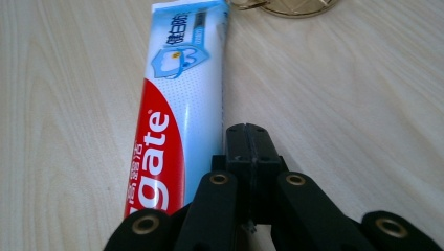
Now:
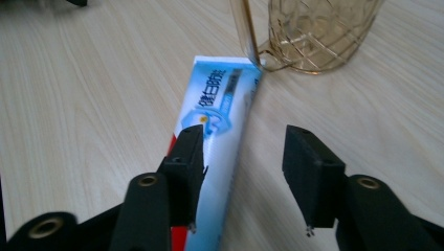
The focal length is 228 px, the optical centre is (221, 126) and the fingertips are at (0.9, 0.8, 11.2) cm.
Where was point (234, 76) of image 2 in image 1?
[200, 13]
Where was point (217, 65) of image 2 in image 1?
[179, 9]
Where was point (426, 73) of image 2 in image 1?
[419, 23]
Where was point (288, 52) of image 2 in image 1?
out of view
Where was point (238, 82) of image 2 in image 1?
[206, 16]
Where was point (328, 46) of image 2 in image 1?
out of view
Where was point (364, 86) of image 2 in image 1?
[347, 33]
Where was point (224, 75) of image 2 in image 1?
[189, 15]
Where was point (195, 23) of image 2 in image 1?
out of view
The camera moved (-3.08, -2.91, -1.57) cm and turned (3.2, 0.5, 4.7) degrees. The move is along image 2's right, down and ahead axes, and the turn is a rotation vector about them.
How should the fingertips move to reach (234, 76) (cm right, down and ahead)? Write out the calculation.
Match in image 1: (200, 13)
Lens distortion: small
Corrected for the turn = (200, 13) rotated by (-3.2, -0.5, -4.7) degrees = (190, 30)
Parallax in y = 30 - 76 = -46 px
Pixels from centre = 30 - 126 = -96 px
Depth = (focal length · move down - pixels from centre · move ahead) / parallax = (228 · (-2.91) - (-96) · (-1.57)) / (-46) = (-663.48 - 150.72) / (-46) = -814.2 / (-46) = 17.7 cm
Right of the camera = (x - centre x) · depth / focal length = (234 - 221) · 17.7 / 228 = 1.0 cm
Down from the camera = (y - centre y) · depth / focal length = (76 - 126) · 17.7 / 228 = -3.9 cm
From the fingertips = (right, down, depth) - fingertips = (1.0, -3.9, 17.7) - (0.9, 0.8, 11.2) = (0.1, -4.7, 6.5) cm
Between the fingers? no
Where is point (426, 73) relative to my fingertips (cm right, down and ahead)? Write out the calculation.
Match in image 1: (419, 23)
Lens distortion: small
Corrected for the turn = (419, 23) rotated by (-3.2, -0.5, -4.7) degrees = (402, 24)
Parallax in y = 24 - 73 = -49 px
Pixels from centre = 24 - 126 = -102 px
Depth = (focal length · move down - pixels from centre · move ahead) / parallax = (228 · (-2.91) - (-102) · (-1.57)) / (-49) = (-663.48 - 160.14) / (-49) = -823.62 / (-49) = 16.8 cm
Right of the camera ≈ 15.3 cm
Down from the camera ≈ -3.9 cm
From the fingertips = (right, down, depth) - fingertips = (15.3, -3.9, 16.8) - (0.9, 0.8, 11.2) = (14.4, -4.7, 5.6) cm
Between the fingers? no
